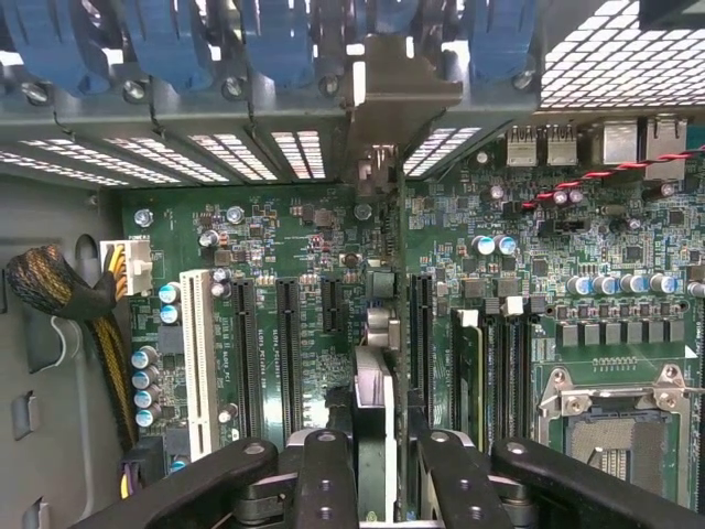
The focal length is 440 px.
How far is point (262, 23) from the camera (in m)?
0.075
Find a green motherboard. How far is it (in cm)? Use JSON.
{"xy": [296, 298], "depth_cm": 20.1}
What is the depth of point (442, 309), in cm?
20.4
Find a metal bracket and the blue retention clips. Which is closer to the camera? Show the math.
Metal bracket: at (381, 111), depth ≈ 9.6 cm
Blue retention clips: at (166, 45), depth ≈ 7.6 cm
Compare the depths: 7.6 < 9.6
Closer: blue retention clips
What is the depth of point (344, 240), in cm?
20.1
